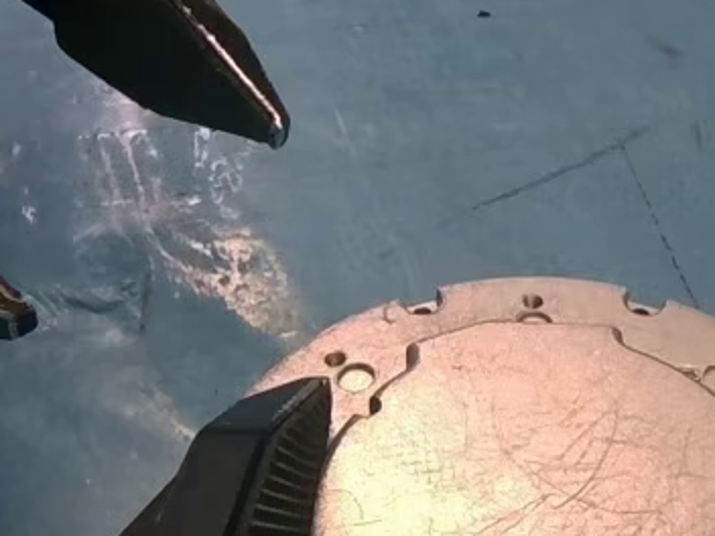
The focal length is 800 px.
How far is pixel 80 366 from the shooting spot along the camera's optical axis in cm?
15.2

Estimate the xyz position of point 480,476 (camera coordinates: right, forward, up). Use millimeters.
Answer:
(14, 92, -24)

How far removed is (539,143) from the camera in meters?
0.20

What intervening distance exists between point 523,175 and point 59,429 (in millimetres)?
117

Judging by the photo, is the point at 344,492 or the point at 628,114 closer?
the point at 344,492

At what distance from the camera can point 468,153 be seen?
0.20m

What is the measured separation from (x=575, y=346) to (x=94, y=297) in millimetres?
99

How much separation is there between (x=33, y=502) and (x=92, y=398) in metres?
0.02

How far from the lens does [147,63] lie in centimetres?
13.6

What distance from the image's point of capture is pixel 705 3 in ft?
0.85

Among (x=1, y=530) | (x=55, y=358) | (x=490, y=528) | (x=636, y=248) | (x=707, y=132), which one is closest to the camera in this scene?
(x=490, y=528)

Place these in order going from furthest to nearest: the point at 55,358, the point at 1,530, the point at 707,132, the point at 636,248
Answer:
the point at 707,132 > the point at 636,248 > the point at 55,358 > the point at 1,530

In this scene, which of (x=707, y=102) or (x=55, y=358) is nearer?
(x=55, y=358)

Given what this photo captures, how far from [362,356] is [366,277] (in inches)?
2.25

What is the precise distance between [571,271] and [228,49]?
9.0 centimetres

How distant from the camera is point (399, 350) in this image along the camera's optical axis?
11.4 cm

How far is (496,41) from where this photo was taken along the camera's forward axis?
9.30 inches

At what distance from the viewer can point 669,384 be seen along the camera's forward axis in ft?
0.33

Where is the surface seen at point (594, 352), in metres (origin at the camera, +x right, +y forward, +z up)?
(0.032, 0.104, -0.011)

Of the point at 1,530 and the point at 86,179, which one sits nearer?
the point at 1,530

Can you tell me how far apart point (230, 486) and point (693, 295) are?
127 mm

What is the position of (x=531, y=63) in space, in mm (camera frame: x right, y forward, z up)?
(50, 229, 58)

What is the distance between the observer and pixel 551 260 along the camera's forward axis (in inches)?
6.94
